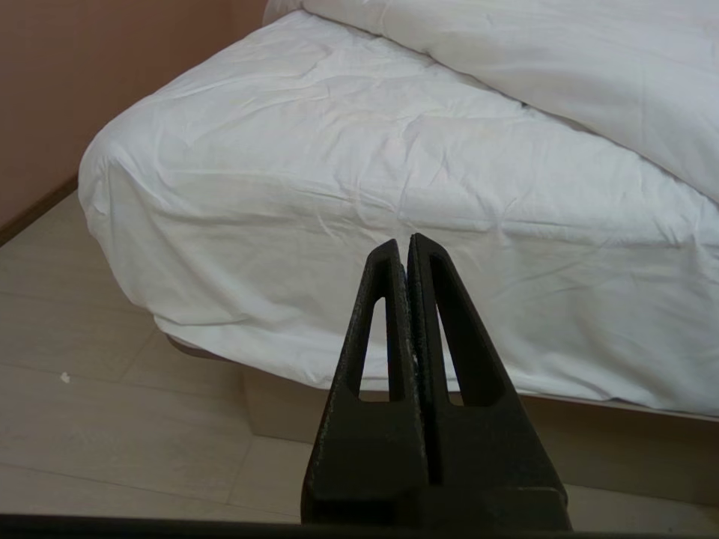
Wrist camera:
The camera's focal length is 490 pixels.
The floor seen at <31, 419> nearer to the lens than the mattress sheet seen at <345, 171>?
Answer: No.
